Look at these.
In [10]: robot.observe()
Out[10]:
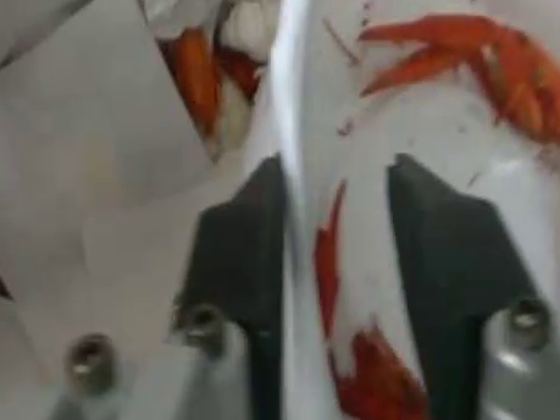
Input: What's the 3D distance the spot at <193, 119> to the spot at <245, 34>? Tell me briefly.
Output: Straight line: 56 mm.
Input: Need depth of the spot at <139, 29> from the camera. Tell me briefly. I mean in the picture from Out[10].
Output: Close to 370 mm.
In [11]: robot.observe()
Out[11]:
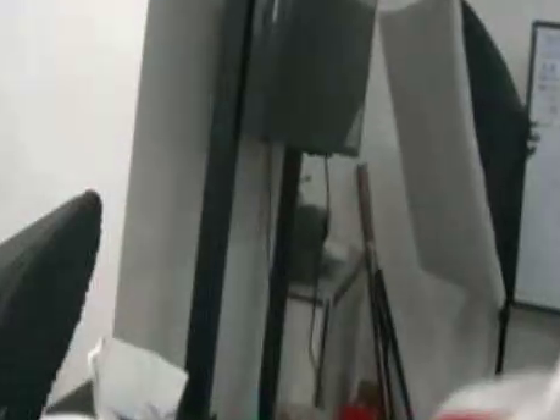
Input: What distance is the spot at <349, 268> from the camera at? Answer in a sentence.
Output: I'd estimate 2505 mm.
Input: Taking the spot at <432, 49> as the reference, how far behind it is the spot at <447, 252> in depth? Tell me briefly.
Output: By about 252 mm.
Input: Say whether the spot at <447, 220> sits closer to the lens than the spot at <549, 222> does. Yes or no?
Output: Yes
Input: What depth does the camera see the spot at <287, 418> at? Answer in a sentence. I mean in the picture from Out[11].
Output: The camera is 1401 mm from the spot at <287, 418>.
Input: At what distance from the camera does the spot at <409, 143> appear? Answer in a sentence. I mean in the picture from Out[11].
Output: It's roughly 1947 mm from the lens.
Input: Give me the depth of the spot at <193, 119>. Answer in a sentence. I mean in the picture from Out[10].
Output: I'd say 398 mm.
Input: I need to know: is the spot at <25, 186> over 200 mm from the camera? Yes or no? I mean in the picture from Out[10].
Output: Yes
